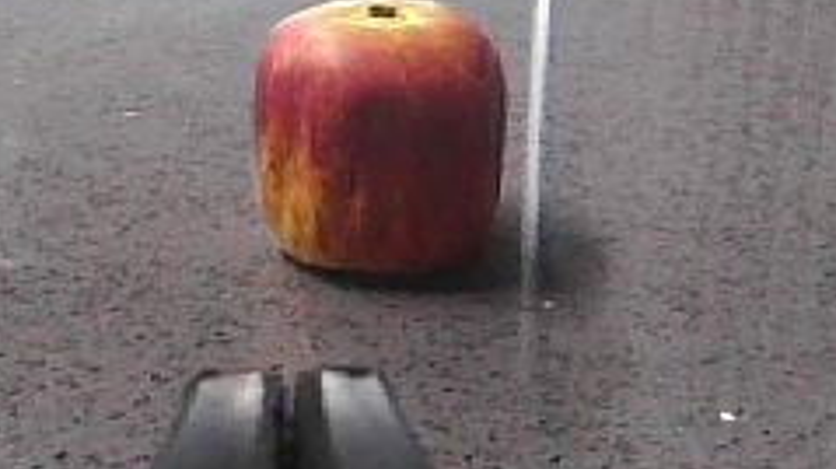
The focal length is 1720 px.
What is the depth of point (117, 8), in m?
0.66
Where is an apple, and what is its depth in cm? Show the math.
Location: (383, 138)
Edge pixels: (257, 138), (505, 138)
Size in pixels = 505 - 257 = 248 px
Physical size ~ 6.2 cm
Distance = focal length * physical size / size in pixels = 1720 * 6.2 / 248 = 43.0 cm
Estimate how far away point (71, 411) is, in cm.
37.5
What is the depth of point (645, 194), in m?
0.49
